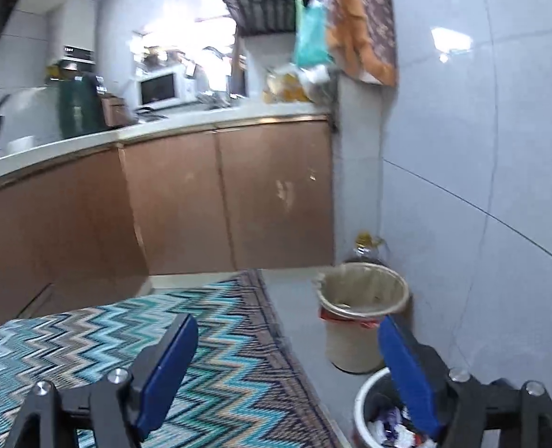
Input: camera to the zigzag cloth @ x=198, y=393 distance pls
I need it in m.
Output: ~0.299 metres
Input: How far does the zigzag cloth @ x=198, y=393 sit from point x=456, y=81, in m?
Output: ~0.677 metres
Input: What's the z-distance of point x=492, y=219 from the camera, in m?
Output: ~0.396 metres
